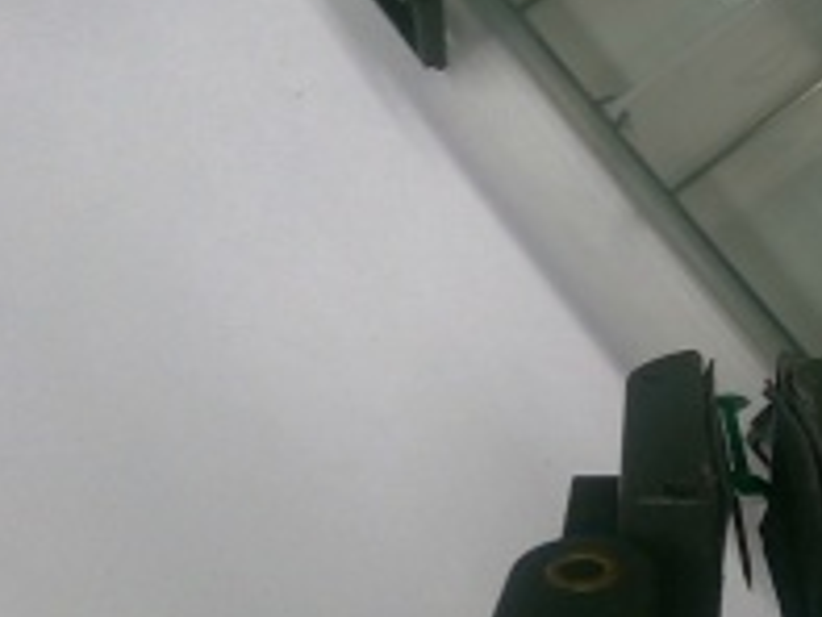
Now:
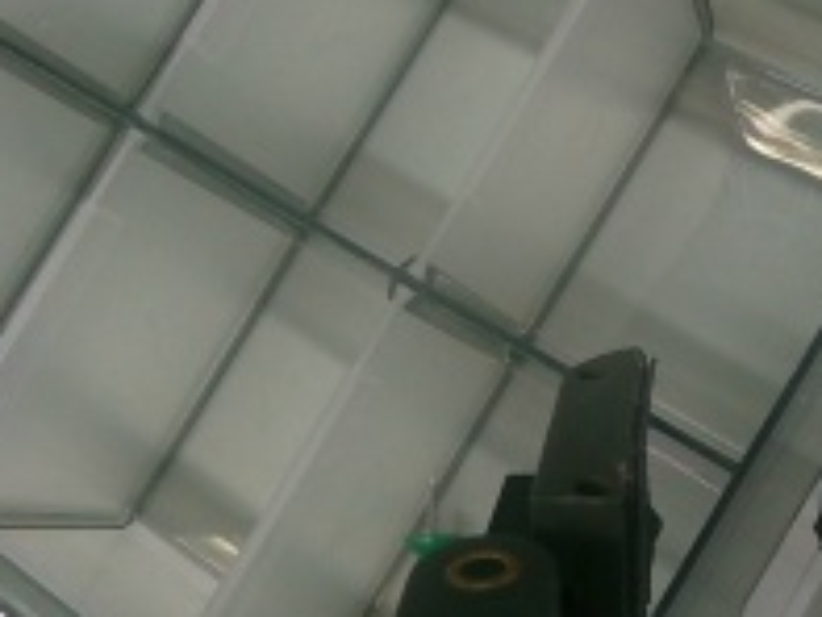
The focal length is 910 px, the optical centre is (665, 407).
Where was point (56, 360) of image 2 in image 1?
[754, 38]
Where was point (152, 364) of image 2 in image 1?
[765, 79]
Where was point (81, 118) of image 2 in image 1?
out of view
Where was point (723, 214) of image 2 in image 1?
out of view
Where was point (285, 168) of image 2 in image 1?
out of view
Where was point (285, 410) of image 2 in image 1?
out of view
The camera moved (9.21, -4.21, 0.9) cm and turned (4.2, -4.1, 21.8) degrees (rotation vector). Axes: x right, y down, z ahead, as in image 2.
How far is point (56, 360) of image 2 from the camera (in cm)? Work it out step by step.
In image 1: (754, 38)
Lens distortion: small
Without the rotation = (754, 38) rotated by (-4.2, 4.1, -21.8) degrees = (687, 92)
Parallax in x = 687 - 56 = 631 px
Pixels from centre = 687 - 665 = 22 px
Depth = (focal length * move right - pixels from centre * move ahead) / parallax = (910 * 9.21 - 22 * 0.9) / 631 = (8381.1 - 19.8) / 631 = 8361.3 / 631 = 13.3 cm
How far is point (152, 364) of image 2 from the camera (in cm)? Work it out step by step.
In image 1: (765, 79)
Lens distortion: small
Without the rotation = (765, 79) rotated by (-4.2, 4.1, -21.8) degrees = (712, 124)
Parallax in x = 712 - 152 = 560 px
Pixels from centre = 712 - 665 = 47 px
Depth = (focal length * move right - pixels from centre * move ahead) / parallax = (910 * 9.21 - 47 * 0.9) / 560 = (8381.1 - 42.3) / 560 = 8338.8 / 560 = 14.9 cm
